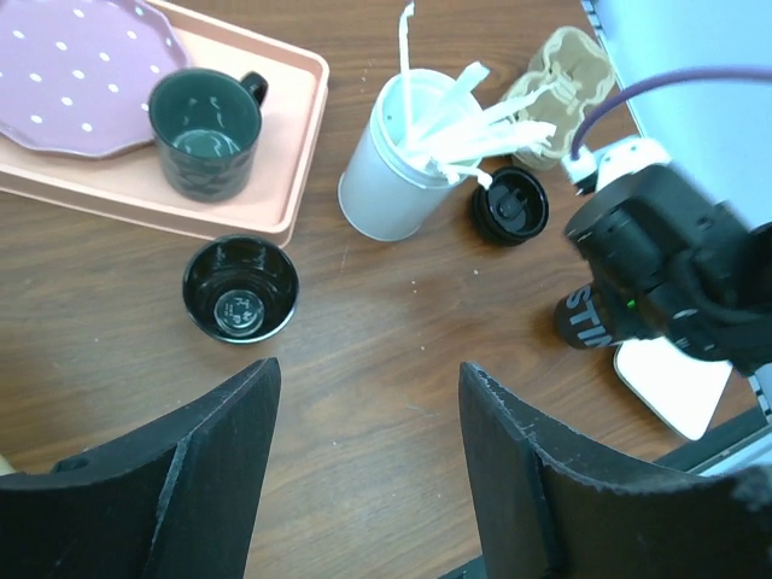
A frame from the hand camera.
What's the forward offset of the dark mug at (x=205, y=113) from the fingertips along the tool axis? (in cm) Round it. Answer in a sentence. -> Counting only the direction the gripper points, the dark mug at (x=205, y=113) is ahead of the jaw tips by 33 centimetres.
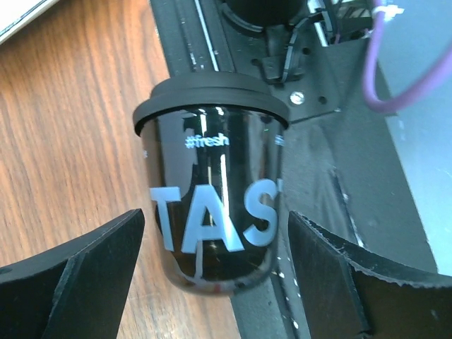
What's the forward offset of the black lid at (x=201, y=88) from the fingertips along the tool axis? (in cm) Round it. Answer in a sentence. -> Counting only the direction the gripper points, the black lid at (x=201, y=88) is ahead of the jaw tips by 3 centimetres.
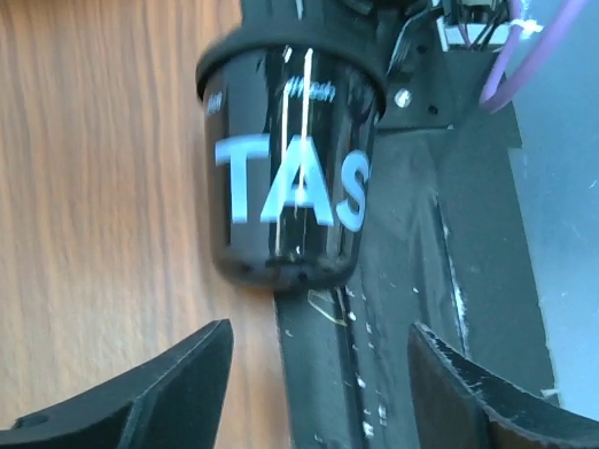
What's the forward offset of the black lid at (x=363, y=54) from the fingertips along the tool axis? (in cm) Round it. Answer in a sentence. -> Counting only the direction the gripper points, the black lid at (x=363, y=54) is ahead of the jaw tips by 10 centimetres.
